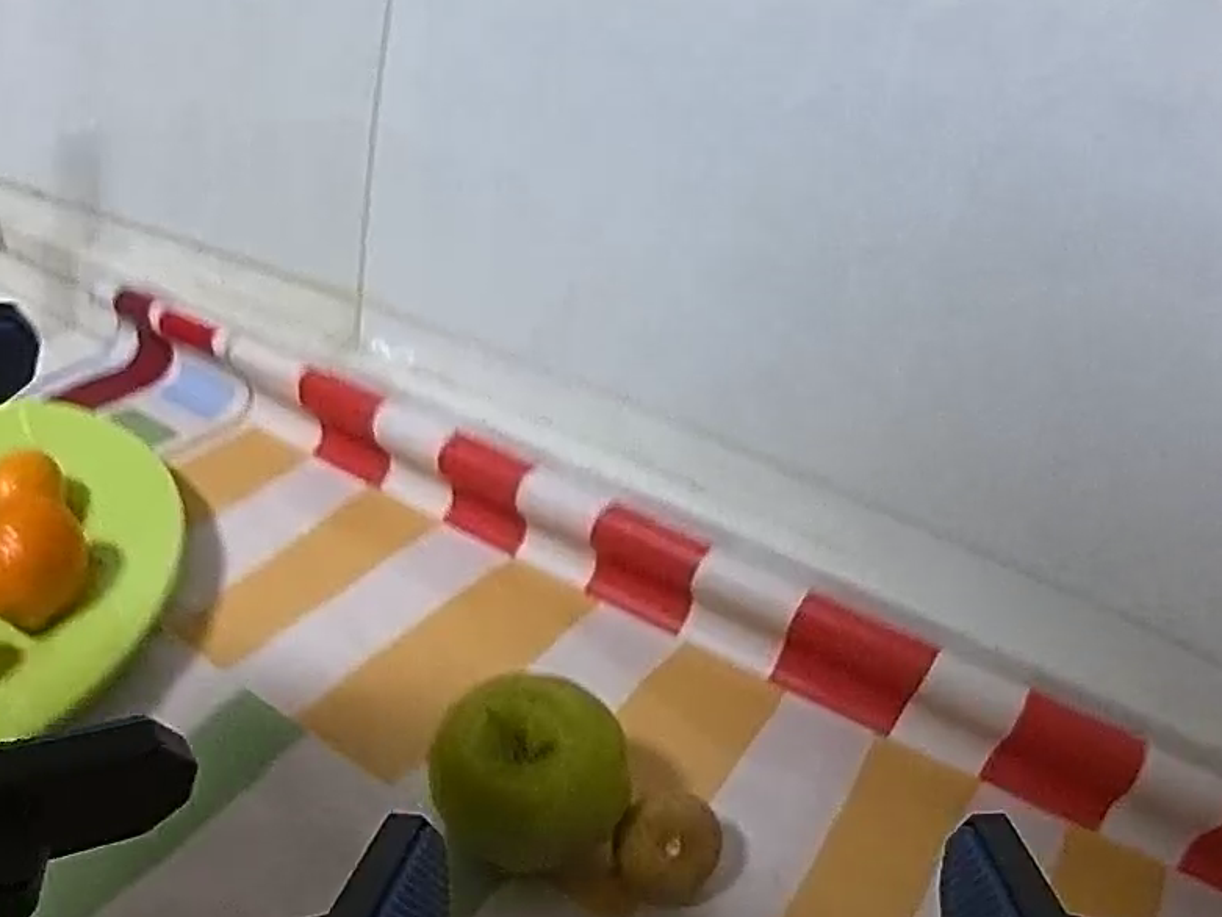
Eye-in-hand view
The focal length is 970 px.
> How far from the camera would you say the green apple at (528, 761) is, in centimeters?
21.5 cm
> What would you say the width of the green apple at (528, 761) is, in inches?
1.9 in
